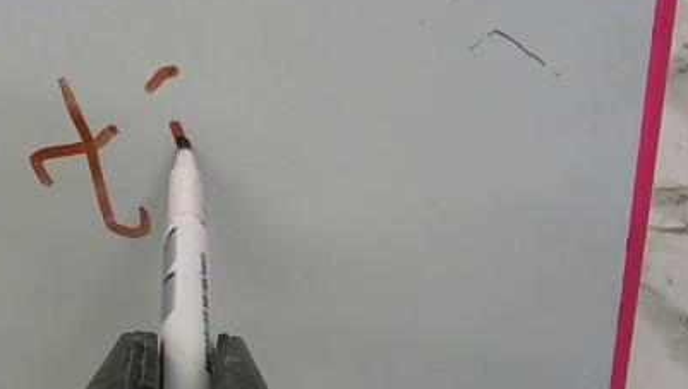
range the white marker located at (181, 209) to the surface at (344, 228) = 6.1 centimetres
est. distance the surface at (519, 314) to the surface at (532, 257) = 2.0 centimetres
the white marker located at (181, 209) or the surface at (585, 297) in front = the white marker located at (181, 209)
